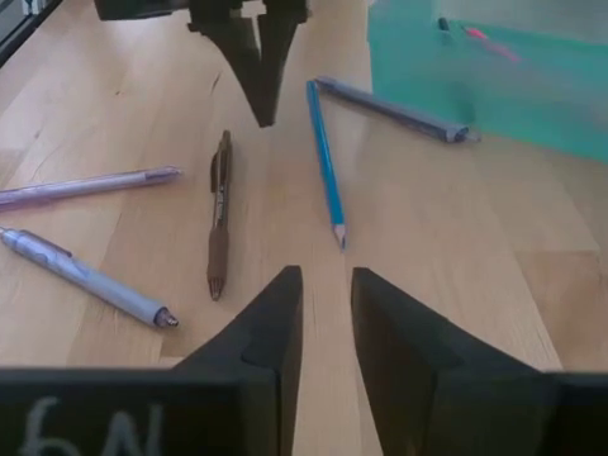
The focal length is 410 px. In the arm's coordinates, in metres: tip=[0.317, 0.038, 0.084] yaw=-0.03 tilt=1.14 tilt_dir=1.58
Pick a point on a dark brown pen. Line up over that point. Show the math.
Dark brown pen: pixel (222, 158)
Going straight down, the gripper lands at: (329, 423)
Offset right in the image ≈ -0.064 m
Offset up in the image ≈ 0.175 m
Image right, in the arm's axes = (cos(yaw), sin(yaw)) = (cos(-0.03), sin(-0.03)) = (1.000, -0.030)
Image up, in the arm's axes = (-sin(yaw), cos(yaw)) = (0.030, 1.000)
Move = offset right · image right + offset up · image up = -0.064 · (1.000, -0.030) + 0.175 · (0.030, 1.000) = (-0.059, 0.177) m
Goal = tip + move = (0.317, 0.038) + (-0.059, 0.177) = (0.258, 0.215) m
Distance to move = √((-0.059)² + 0.177²) = 0.187 m
Already lined up (within 0.02 m)? 0.187 ≥ 0.02, so no
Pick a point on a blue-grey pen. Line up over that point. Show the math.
Blue-grey pen: pixel (25, 242)
Going straight down, the gripper lands at: (329, 423)
Offset right in the image ≈ -0.174 m
Offset up in the image ≈ 0.102 m
Image right, in the arm's axes = (cos(yaw), sin(yaw)) = (cos(-0.03), sin(-0.03)) = (1.000, -0.030)
Image up, in the arm's axes = (-sin(yaw), cos(yaw)) = (0.030, 1.000)
Move = offset right · image right + offset up · image up = -0.174 · (1.000, -0.030) + 0.102 · (0.030, 1.000) = (-0.171, 0.107) m
Goal = tip + move = (0.317, 0.038) + (-0.171, 0.107) = (0.146, 0.145) m
Distance to move = √((-0.171)² + 0.107²) = 0.202 m
Already lined up (within 0.02 m)? 0.202 ≥ 0.02, so no
